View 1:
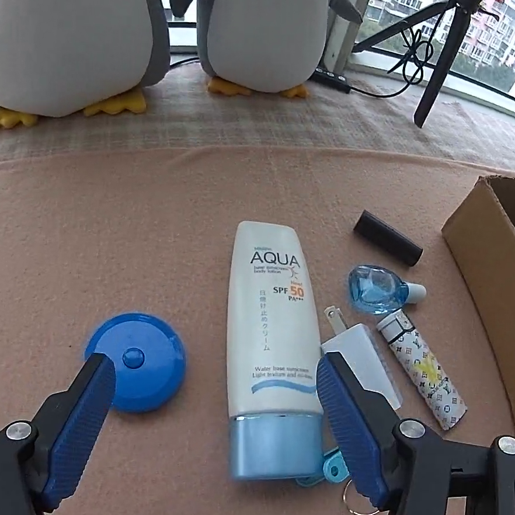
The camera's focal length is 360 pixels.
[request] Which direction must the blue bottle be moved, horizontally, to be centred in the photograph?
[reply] left
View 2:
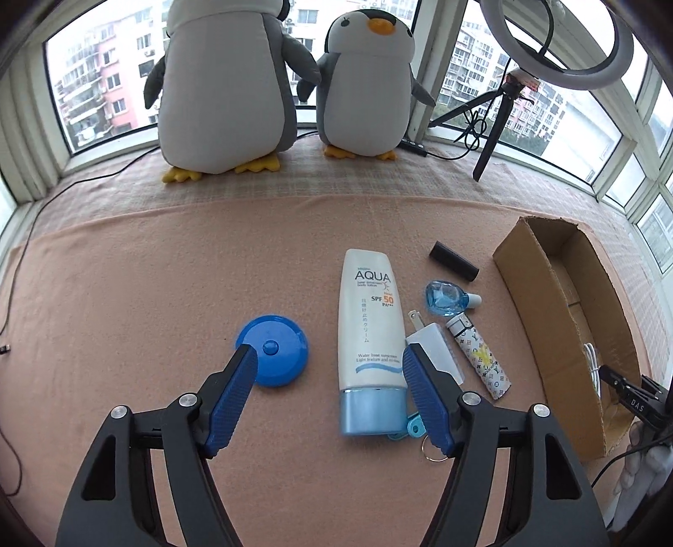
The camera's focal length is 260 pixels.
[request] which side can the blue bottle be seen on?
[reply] right
